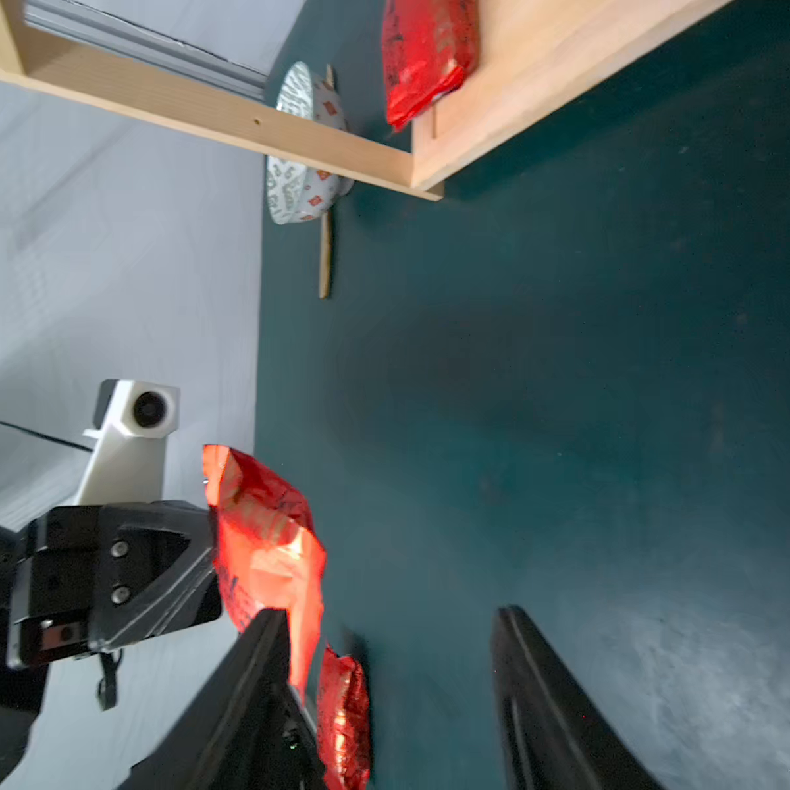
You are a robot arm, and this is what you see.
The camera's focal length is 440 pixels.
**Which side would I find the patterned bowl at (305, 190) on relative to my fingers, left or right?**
left

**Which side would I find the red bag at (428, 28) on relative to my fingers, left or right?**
right

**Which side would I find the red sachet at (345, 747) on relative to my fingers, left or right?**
left

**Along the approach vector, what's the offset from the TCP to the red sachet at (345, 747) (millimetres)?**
approximately 117 millimetres

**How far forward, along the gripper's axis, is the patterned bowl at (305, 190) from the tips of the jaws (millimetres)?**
approximately 309 millimetres

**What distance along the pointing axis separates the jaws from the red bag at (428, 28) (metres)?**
approximately 0.207 metres

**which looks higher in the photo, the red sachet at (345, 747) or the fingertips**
the fingertips

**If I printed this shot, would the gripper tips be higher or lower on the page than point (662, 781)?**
higher

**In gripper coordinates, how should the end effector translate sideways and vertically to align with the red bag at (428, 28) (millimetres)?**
right 23 millimetres; up 137 millimetres

